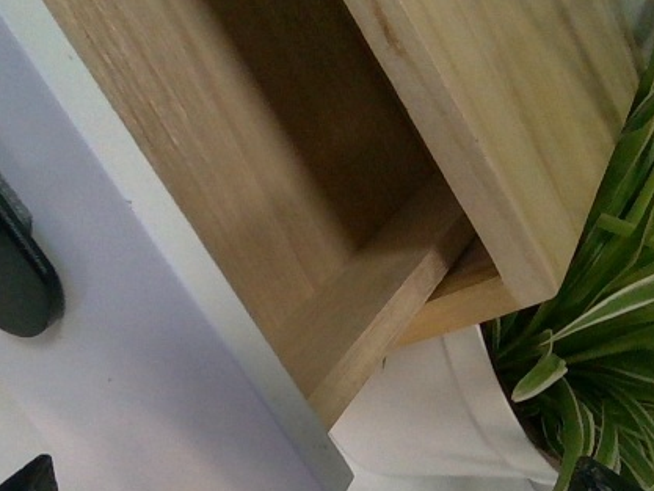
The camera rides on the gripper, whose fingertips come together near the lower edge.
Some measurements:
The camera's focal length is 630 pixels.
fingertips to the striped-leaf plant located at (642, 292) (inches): 5.3
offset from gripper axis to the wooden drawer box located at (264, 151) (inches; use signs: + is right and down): [-0.1, -0.5]
